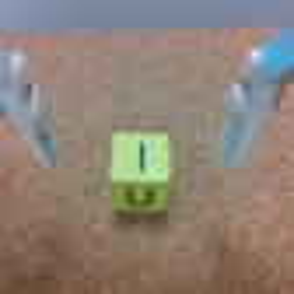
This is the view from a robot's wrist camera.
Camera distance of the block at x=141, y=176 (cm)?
It's roughly 20.6 centimeters from the lens.
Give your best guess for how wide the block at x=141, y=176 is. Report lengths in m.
It's about 0.034 meters across.
